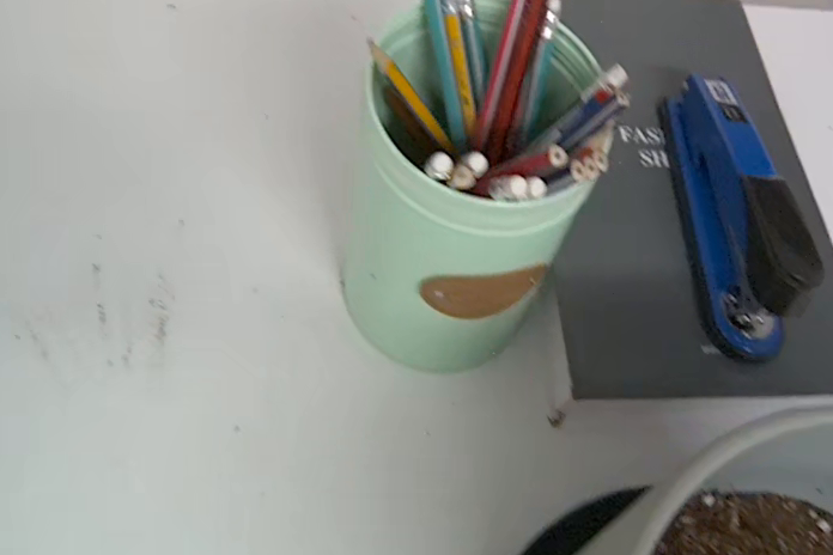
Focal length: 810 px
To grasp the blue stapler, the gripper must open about 6.0 cm.
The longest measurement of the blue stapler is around 14.6 cm.
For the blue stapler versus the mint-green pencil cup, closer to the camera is the mint-green pencil cup.
